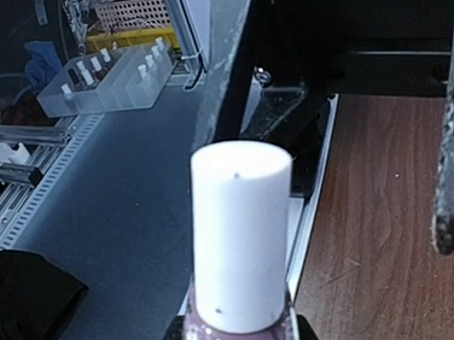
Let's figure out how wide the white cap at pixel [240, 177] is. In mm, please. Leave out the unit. 14
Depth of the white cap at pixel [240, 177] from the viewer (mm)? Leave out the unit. 55
